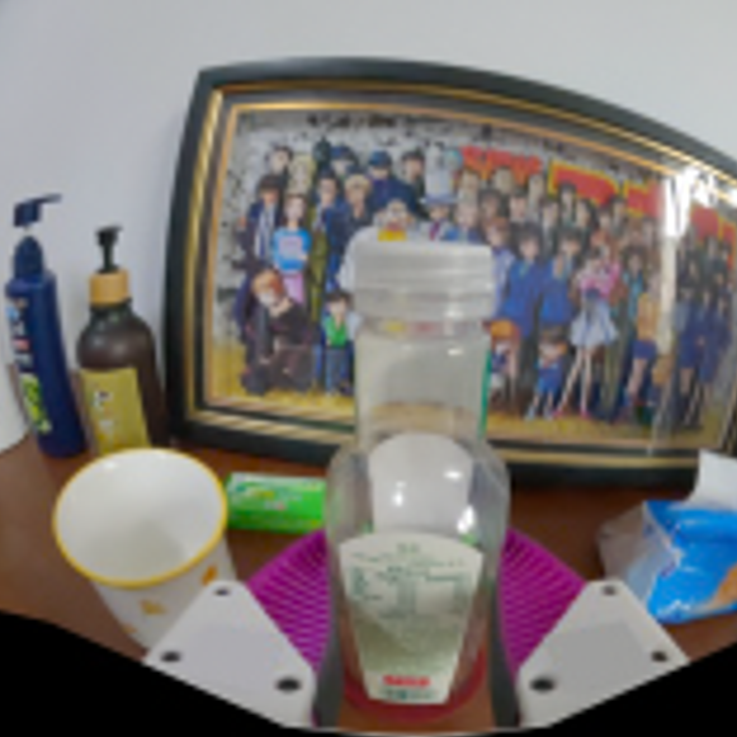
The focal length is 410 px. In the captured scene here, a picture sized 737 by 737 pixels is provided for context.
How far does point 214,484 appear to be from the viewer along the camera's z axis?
0.194 m

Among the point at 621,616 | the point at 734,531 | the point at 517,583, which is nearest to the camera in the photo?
the point at 621,616

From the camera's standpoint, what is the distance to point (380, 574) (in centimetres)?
10.0

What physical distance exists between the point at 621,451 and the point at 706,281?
0.611 feet

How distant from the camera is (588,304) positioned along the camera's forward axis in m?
0.304

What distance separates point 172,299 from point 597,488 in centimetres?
42.0

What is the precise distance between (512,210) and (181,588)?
32.8cm

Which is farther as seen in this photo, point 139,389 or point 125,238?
point 125,238

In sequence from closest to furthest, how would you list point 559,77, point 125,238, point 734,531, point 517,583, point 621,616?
point 621,616
point 517,583
point 734,531
point 559,77
point 125,238

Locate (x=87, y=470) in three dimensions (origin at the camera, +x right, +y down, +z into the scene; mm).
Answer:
(-159, 55, 183)

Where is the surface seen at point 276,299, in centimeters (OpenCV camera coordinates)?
(-7.6, -5.5, 32.9)

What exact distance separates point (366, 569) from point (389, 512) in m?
0.020

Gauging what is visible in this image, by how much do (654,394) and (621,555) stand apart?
0.169 meters

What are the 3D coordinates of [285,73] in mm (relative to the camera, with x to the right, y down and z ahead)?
(-74, -234, 262)

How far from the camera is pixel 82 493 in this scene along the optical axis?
0.176m

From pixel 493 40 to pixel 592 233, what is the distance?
8.20 inches

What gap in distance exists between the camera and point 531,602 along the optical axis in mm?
86

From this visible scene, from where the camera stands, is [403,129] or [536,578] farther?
[403,129]

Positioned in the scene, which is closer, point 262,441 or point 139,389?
point 139,389

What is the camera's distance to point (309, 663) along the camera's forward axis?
69 millimetres

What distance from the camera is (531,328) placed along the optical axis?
1.030 ft

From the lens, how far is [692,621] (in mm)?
180

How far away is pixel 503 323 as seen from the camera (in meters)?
0.315
